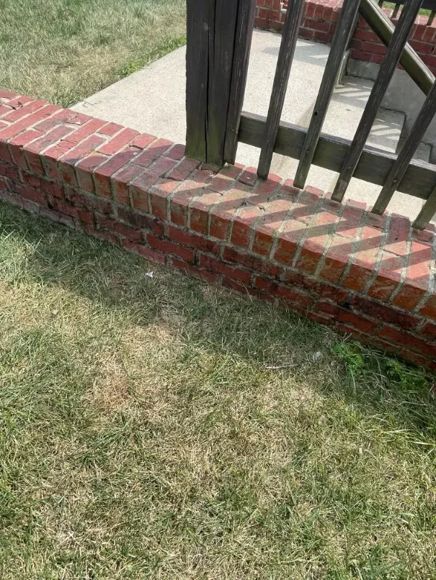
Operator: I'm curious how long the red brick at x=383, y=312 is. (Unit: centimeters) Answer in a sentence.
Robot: The actual length of the red brick at x=383, y=312 is close to 19.0 centimeters.
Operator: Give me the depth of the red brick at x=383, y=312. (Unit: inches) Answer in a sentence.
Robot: In camera coordinates, the red brick at x=383, y=312 has a depth of 50.8 inches.
